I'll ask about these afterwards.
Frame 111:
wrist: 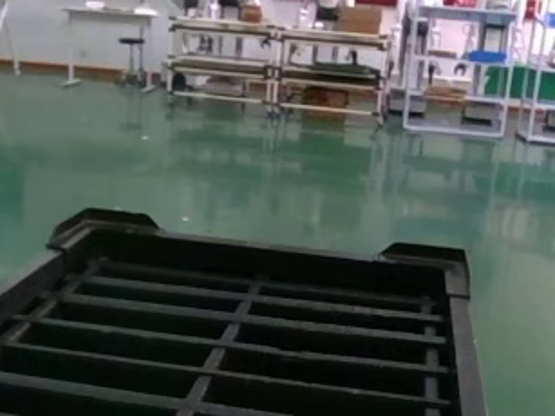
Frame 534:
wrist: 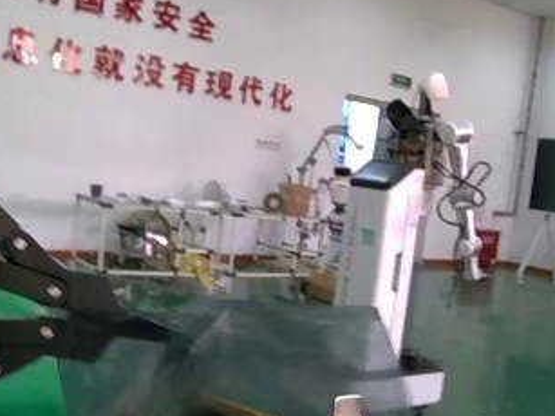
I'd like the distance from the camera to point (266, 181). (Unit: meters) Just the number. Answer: 6.458
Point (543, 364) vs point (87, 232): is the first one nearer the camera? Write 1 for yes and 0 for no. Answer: 1
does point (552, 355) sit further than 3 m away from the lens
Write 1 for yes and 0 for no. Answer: 1
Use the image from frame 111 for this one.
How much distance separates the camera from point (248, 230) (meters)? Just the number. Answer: 3.317
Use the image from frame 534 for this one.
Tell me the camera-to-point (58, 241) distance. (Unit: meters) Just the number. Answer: 5.598
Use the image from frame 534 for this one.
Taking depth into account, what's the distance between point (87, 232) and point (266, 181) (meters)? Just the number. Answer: 1.673
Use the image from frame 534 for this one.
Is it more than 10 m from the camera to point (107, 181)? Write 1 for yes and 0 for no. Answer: 0
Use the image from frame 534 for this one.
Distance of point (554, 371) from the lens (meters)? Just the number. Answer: 4.217
